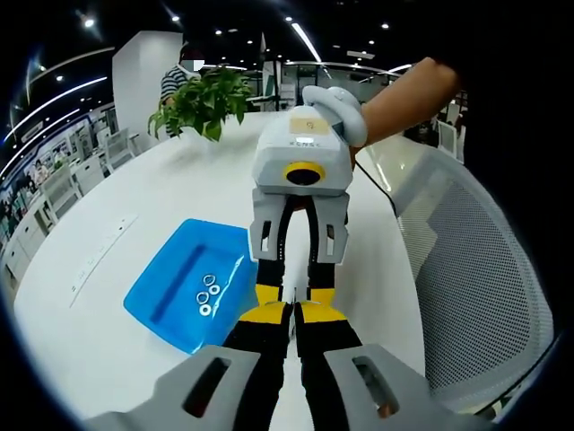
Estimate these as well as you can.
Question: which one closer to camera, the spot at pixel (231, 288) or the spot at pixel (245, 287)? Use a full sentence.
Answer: Of the spot at pixel (231, 288) and the spot at pixel (245, 287), the shallower in depth is the spot at pixel (231, 288).

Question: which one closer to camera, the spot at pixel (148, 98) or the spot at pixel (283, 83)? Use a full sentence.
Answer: Of the spot at pixel (148, 98) and the spot at pixel (283, 83), the shallower in depth is the spot at pixel (148, 98).

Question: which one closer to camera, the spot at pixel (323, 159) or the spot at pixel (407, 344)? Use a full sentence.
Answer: Of the spot at pixel (323, 159) and the spot at pixel (407, 344), the shallower in depth is the spot at pixel (323, 159).

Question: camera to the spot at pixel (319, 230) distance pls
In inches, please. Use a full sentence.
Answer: The scene depth at the spot at pixel (319, 230) is 6.4 inches.

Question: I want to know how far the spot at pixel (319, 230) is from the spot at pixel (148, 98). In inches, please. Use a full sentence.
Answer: Taking depth into account, the spot at pixel (319, 230) and the spot at pixel (148, 98) are 132.2 inches apart.

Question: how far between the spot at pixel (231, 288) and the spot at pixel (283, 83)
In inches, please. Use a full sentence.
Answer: Between the spot at pixel (231, 288) and the spot at pixel (283, 83), the distance is 257.4 inches.

